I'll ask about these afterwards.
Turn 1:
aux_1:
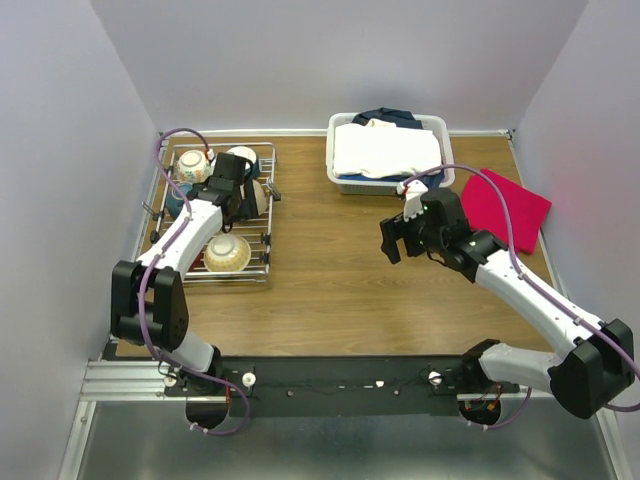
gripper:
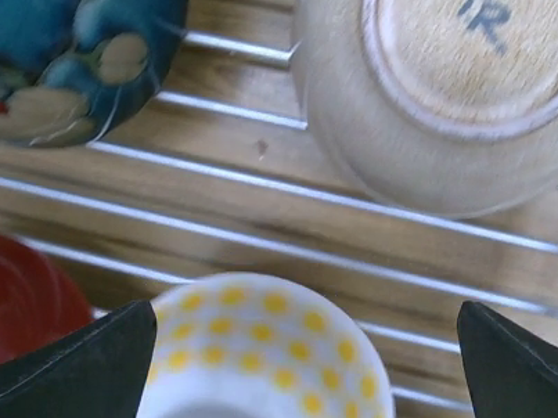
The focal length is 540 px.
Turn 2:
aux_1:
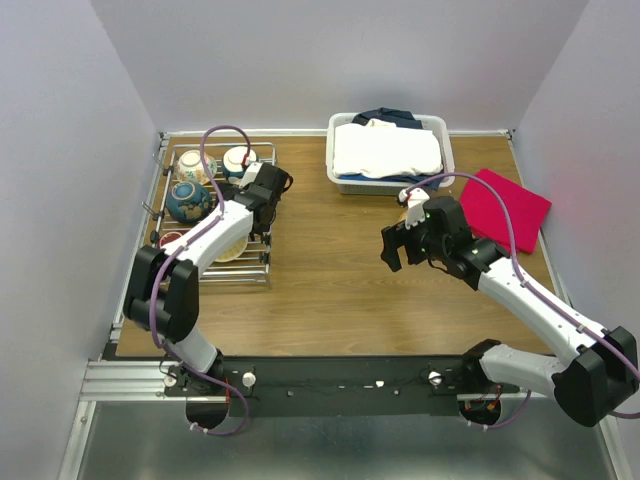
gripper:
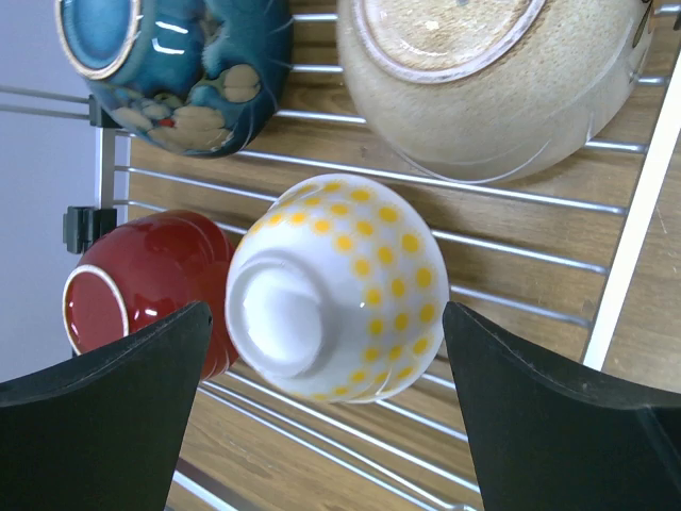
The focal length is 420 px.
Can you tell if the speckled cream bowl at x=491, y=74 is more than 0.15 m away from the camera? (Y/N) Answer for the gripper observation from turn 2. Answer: N
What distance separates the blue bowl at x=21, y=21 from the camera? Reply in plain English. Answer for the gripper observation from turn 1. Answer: The camera sees the blue bowl at x=21, y=21 at a depth of 0.162 m.
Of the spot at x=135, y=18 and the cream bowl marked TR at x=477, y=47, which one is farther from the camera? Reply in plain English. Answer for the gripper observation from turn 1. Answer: Ranking the cream bowl marked TR at x=477, y=47 and the spot at x=135, y=18 by depth, the farther comes out as the spot at x=135, y=18.
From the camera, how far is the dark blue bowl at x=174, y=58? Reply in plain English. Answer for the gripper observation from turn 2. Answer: The distance from the camera to the dark blue bowl at x=174, y=58 is 0.184 m.
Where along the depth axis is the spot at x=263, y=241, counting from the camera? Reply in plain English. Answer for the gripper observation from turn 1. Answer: Relative to the camera, the spot at x=263, y=241 sits at a depth of 0.259 m.
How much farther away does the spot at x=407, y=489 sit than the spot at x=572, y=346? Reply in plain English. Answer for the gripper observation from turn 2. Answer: The extra depth of the spot at x=407, y=489 over the spot at x=572, y=346 is 0.060 m.
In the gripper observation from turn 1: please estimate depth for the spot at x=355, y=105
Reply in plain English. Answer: The spot at x=355, y=105 is at a depth of 0.146 m.
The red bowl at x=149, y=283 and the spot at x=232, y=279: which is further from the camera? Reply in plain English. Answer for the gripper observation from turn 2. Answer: Comparing how far the red bowl at x=149, y=283 and the spot at x=232, y=279 are from the camera, the farther is the red bowl at x=149, y=283.
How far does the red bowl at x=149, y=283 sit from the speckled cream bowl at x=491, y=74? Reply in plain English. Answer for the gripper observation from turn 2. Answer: The distance separating the speckled cream bowl at x=491, y=74 and the red bowl at x=149, y=283 is roughly 0.190 m.
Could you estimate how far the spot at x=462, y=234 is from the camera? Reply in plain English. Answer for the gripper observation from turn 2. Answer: The z-distance from the camera to the spot at x=462, y=234 is 0.232 m.
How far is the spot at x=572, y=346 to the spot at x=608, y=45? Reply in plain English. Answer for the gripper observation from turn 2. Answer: The distance of the spot at x=572, y=346 from the spot at x=608, y=45 is about 0.149 m.
